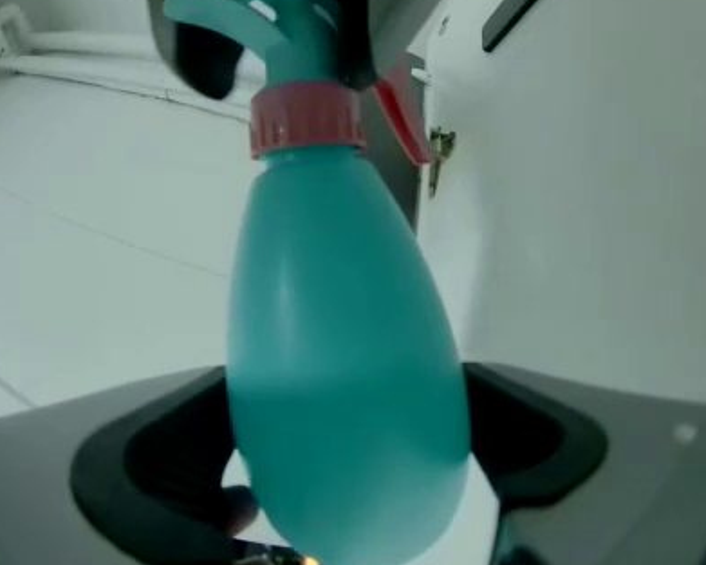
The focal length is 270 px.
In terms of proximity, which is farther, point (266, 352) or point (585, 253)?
point (585, 253)

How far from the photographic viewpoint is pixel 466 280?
321mm

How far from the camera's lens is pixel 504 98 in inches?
11.20

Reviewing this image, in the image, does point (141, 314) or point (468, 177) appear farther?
point (141, 314)

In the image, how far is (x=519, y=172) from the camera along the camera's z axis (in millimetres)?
257

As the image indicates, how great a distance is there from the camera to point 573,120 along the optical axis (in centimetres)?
18.4

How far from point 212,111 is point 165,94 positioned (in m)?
0.179

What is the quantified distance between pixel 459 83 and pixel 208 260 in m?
0.661

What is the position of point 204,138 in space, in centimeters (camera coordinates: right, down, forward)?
(-44.4, -41.8, 66.8)

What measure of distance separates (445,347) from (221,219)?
2.205 ft

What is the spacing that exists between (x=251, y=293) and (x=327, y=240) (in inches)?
1.02

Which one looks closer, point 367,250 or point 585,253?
point 367,250

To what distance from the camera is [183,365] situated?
51.1cm

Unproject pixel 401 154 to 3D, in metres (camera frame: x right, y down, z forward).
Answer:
(0.101, -0.256, 0.504)

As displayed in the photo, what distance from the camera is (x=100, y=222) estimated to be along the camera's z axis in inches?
20.39

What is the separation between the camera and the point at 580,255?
0.589ft

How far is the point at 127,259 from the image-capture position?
0.524m

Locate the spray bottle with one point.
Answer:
(347, 387)
